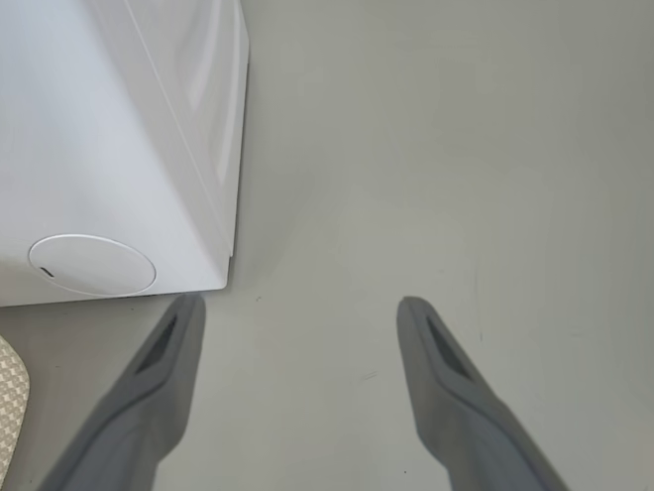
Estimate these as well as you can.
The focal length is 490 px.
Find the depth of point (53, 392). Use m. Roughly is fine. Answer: 0.43 meters
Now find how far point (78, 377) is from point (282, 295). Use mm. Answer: 204 millimeters
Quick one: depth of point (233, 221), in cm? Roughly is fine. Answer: 49 centimeters
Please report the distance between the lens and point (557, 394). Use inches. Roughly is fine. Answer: 15 inches
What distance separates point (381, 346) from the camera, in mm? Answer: 420 millimeters
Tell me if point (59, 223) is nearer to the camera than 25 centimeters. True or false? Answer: false
